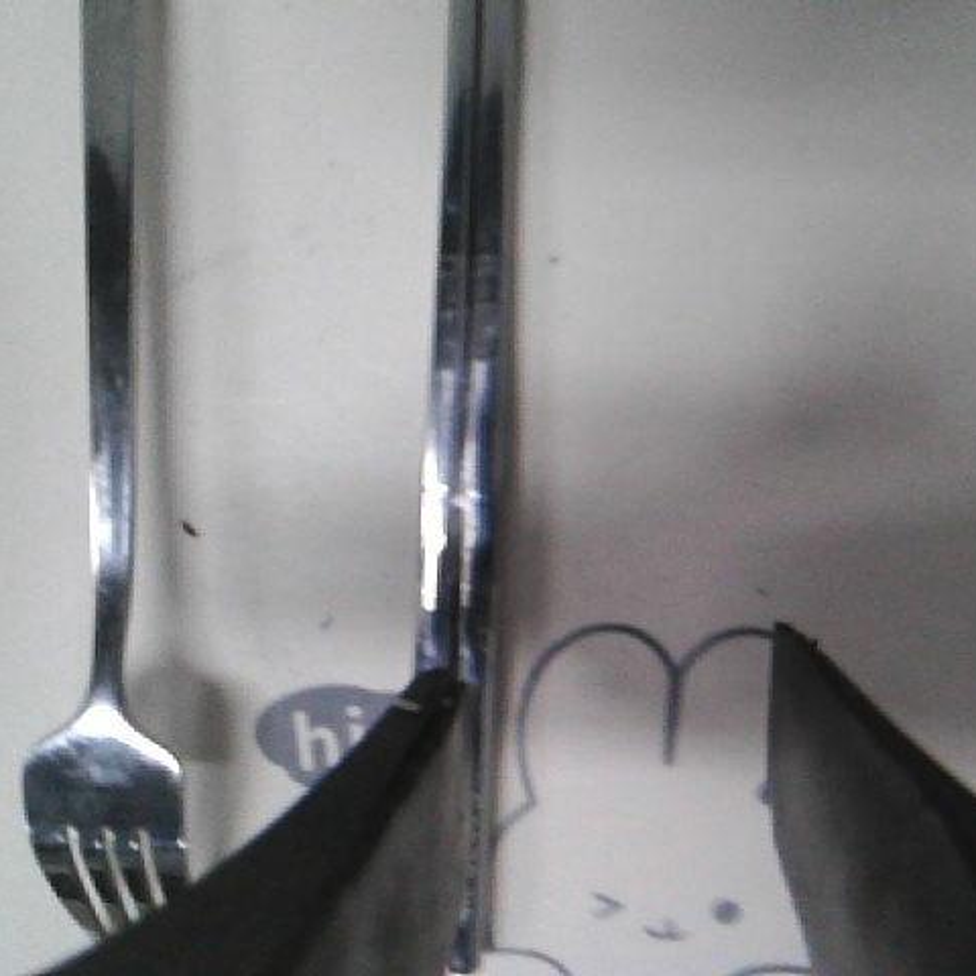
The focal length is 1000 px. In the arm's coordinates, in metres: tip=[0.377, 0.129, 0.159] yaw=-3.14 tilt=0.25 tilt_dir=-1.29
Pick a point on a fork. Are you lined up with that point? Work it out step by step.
Fork: pixel (100, 783)
Where the gripper would land: (648, 637)
Offset right in the image ≈ -0.079 m
Offset up in the image ≈ -0.016 m
Image right, in the arm's axes = (cos(yaw), sin(yaw)) = (cos(-3.14), sin(-3.14)) = (-1.000, -0.002)
Image up, in the arm's axes = (-sin(yaw), cos(yaw)) = (0.002, -1.000)
Move = offset right * image right + offset up * image up = -0.079 * (-1.000, -0.002) + (-0.016) * (0.002, -1.000) = (0.079, 0.016) m
Target = tip + move = (0.377, 0.129) + (0.079, 0.016) = (0.456, 0.145) m
Length of the move = sqrt(0.079^2 + 0.016^2) = 0.081 m
Lined up (within 0.02 m)? 0.081 >= 0.02, so no
